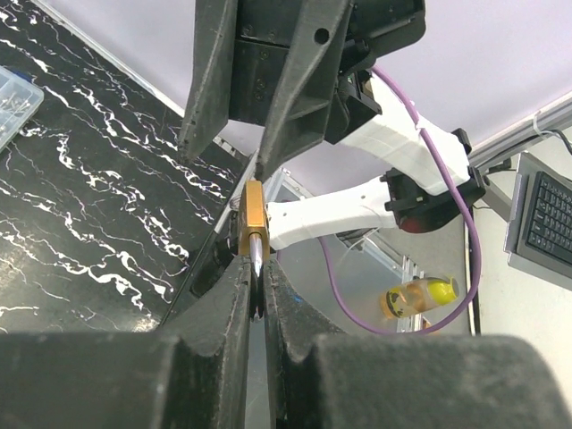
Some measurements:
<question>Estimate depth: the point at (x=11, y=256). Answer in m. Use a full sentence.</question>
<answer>Seen from the camera, the point at (x=11, y=256) lies at a depth of 0.499 m.</answer>
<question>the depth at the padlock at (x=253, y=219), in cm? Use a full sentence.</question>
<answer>The z-distance from the camera to the padlock at (x=253, y=219) is 15.6 cm.</answer>
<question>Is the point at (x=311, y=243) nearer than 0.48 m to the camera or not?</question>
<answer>No</answer>
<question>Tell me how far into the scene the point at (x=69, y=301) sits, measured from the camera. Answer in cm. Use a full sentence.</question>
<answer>The distance from the camera to the point at (x=69, y=301) is 52.0 cm.</answer>
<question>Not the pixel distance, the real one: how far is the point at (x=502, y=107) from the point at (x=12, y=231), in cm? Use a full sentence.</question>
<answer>The direct distance between the point at (x=502, y=107) and the point at (x=12, y=231) works out to 79.6 cm.</answer>
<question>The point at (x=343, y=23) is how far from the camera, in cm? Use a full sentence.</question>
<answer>Measured from the camera, the point at (x=343, y=23) is 20.4 cm away.</answer>
